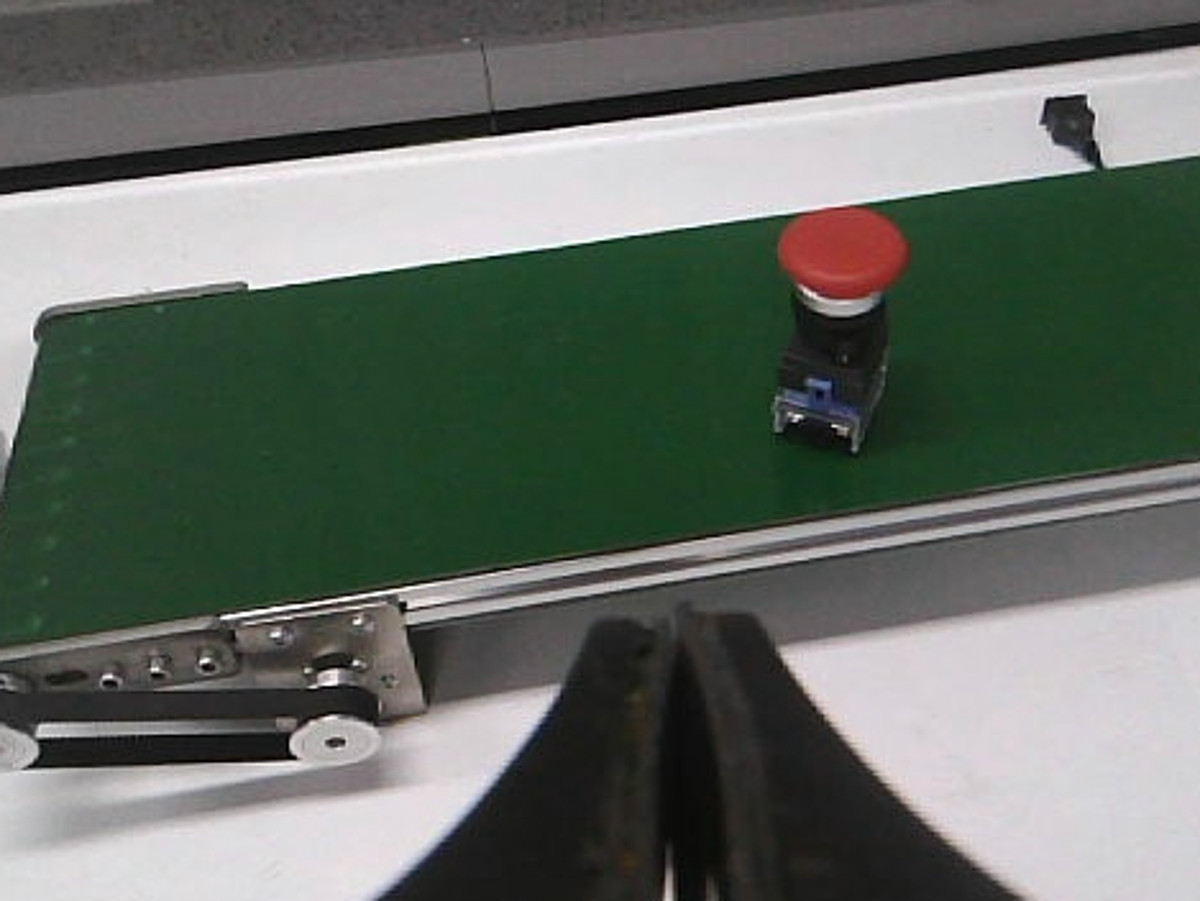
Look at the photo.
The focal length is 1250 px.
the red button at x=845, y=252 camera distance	36 centimetres
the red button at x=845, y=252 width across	4 centimetres
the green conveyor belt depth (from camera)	43 centimetres
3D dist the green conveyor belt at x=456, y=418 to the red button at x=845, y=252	15 centimetres
